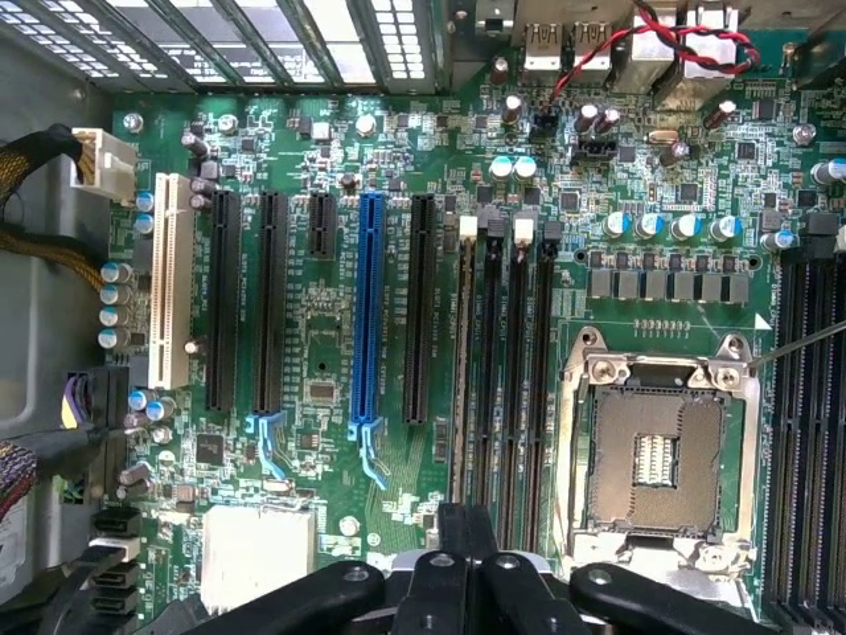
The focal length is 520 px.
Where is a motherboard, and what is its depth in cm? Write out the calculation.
Position in the image: (391, 307)
Opposite edges: (105, 328), (777, 323)
Span in the image = √((777 - 105)² + (328 - 323)²) = 672 px
Actual span ≈ 27.1 cm
Distance = focal length · actual span / span in the image = 520 · 27.1 / 672 = 21.0 cm
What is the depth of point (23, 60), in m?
0.19
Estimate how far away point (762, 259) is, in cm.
20.1
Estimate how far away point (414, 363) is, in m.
0.21
